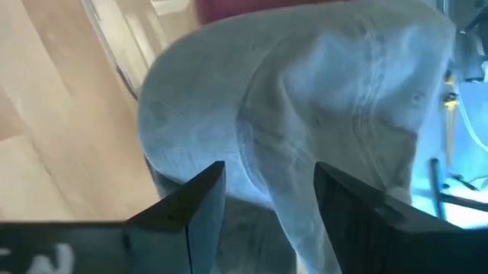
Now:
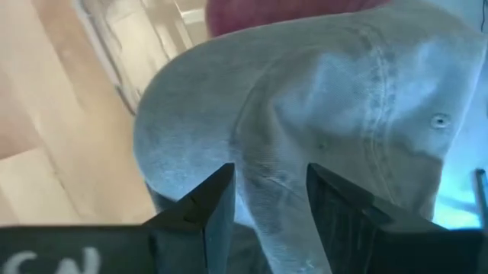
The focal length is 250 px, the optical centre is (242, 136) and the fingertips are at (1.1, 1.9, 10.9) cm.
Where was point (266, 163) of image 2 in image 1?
[279, 131]
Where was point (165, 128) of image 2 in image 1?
[172, 105]
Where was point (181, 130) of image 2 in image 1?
[188, 107]
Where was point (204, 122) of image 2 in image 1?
[212, 96]
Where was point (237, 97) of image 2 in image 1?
[243, 74]
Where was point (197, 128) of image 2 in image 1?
[204, 104]
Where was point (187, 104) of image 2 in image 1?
[191, 83]
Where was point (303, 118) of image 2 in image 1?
[306, 93]
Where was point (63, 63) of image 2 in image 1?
[46, 45]
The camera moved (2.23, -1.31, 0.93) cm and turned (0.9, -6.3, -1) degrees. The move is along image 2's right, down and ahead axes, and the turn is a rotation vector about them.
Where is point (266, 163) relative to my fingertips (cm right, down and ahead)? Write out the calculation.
Match in image 1: (279, 131)
Lens distortion: small
With the camera's turn undone = (279, 131) rotated by (-0.9, 6.3, 1) degrees = (308, 136)
Parallax in x = 308 - 266 = 42 px
Pixels from centre = 308 - 242 = 66 px
Depth = (focal length * move right - pixels from centre * move ahead) / parallax = (250 * 2.23 - 66 * 0.93) / 42 = (557.5 - 61.38) / 42 = 496.12 / 42 = 11.8 cm
Right of the camera = (x - centre x) * depth / focal length = (266 - 242) * 11.8 / 250 = 1.1 cm
Down from the camera = (y - centre y) * depth / focal length = (163 - 136) * 11.8 / 250 = 1.3 cm
From the fingertips = (right, down, depth) - fingertips = (1.1, 1.3, 11.8) - (1.1, 1.9, 10.9) = (0.0, -0.6, 0.9) cm
Would the fingertips close on that exact spot? maybe
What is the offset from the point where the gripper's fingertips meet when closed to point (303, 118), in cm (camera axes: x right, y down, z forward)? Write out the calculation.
Match in image 1: (306, 93)
Lens distortion: small
With the camera's turn undone = (306, 93) rotated by (-0.9, 6.3, 1) degrees = (337, 97)
Parallax in x = 337 - 303 = 34 px
Pixels from centre = 337 - 242 = 95 px
Depth = (focal length * move right - pixels from centre * move ahead) / parallax = (250 * 2.23 - 95 * 0.93) / 34 = (557.5 - 88.35) / 34 = 469.15 / 34 = 13.8 cm
Right of the camera = (x - centre x) * depth / focal length = (303 - 242) * 13.8 / 250 = 3.4 cm
Down from the camera = (y - centre y) * depth / focal length = (118 - 136) * 13.8 / 250 = -1.0 cm
From the fingertips = (right, down, depth) - fingertips = (3.4, -1.0, 13.8) - (1.1, 1.9, 10.9) = (2.3, -2.9, 2.9) cm
Would the fingertips close on that exact spot? no
